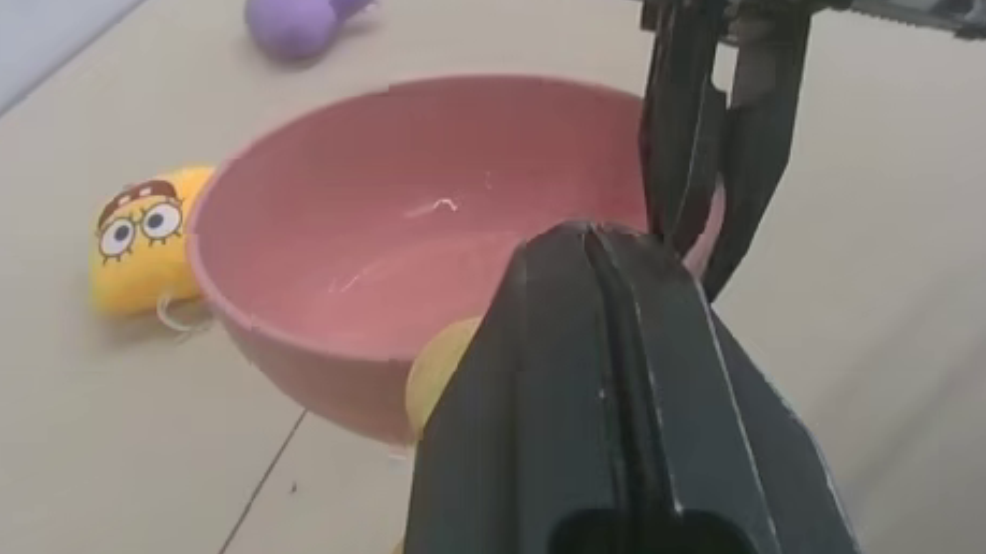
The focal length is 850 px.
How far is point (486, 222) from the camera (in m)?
0.27
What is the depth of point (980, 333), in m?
0.38
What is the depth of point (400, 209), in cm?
26.7
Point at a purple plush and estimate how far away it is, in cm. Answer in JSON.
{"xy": [301, 20], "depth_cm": 61.9}
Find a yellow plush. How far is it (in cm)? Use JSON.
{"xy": [140, 250], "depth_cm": 41.7}
